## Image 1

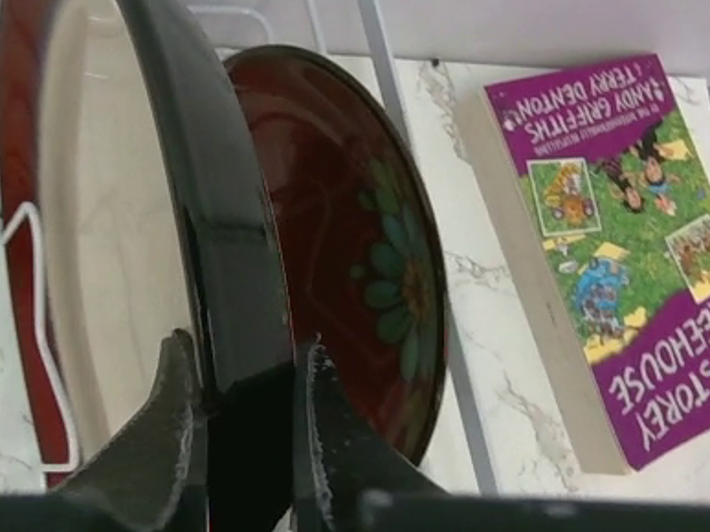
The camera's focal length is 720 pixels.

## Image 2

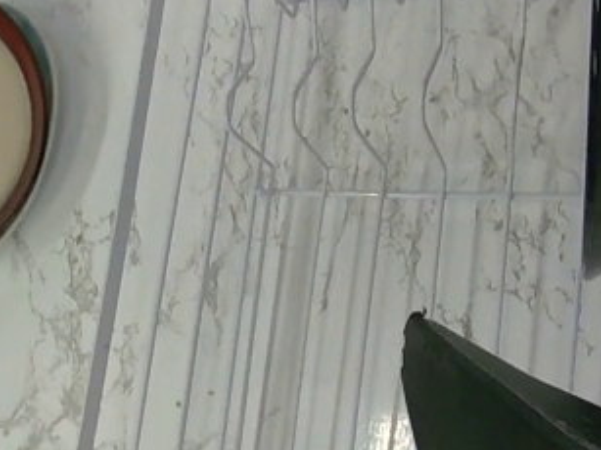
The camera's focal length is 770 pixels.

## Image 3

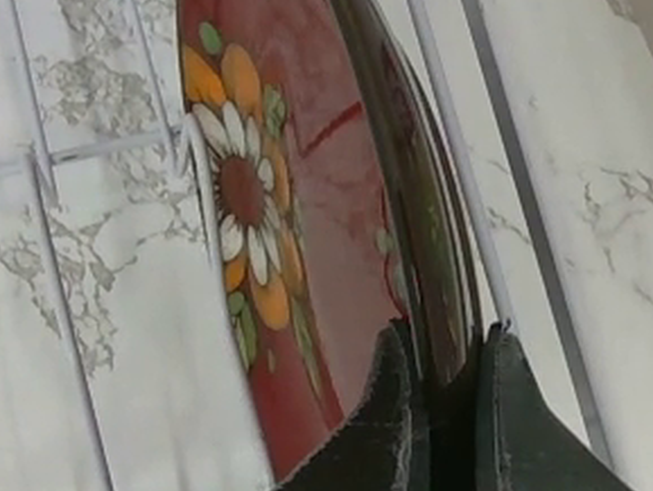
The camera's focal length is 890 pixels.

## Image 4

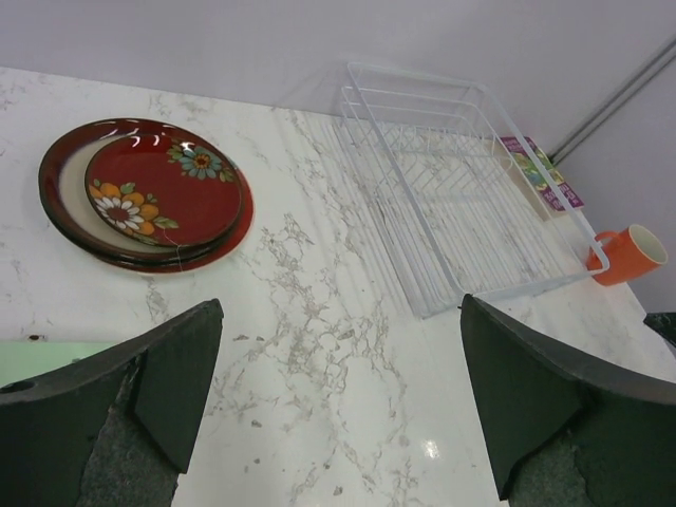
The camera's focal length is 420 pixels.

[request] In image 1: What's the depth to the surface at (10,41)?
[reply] approx. 20.1cm
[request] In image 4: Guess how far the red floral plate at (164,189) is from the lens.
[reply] approx. 46.1cm
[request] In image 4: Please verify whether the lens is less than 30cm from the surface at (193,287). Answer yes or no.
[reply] no
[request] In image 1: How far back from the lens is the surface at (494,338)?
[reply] approx. 37.1cm
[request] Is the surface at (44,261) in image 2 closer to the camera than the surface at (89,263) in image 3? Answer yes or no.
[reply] no
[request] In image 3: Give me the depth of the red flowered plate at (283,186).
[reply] approx. 19.2cm
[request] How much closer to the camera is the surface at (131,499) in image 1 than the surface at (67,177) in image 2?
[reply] 44.2cm
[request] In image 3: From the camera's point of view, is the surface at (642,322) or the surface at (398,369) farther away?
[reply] the surface at (642,322)
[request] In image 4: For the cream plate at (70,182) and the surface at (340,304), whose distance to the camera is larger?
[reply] the surface at (340,304)
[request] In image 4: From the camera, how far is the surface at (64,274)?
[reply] approx. 41.8cm
